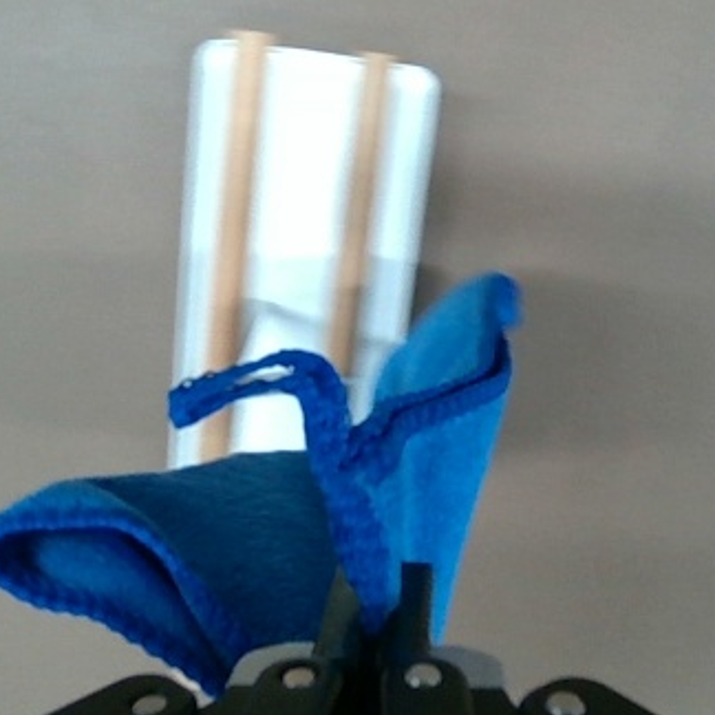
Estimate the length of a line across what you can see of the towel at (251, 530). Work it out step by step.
Actual span ≈ 9.8 cm
Edge pixels: (39, 606), (490, 446)
Span in the image = √((490 - 39)² + (606 - 446)²) = 479 px
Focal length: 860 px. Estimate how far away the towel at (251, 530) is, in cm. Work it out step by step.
Distance = focal length × actual span / span in the image = 860 × 9.8 / 479 = 17.6 cm
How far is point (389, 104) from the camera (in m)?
0.391
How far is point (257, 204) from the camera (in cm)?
39.2
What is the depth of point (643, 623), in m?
0.483
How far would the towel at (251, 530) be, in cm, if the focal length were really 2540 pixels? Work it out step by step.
Distance = focal length × actual span / span in the image = 2540 × 9.8 / 479 = 52.0 cm
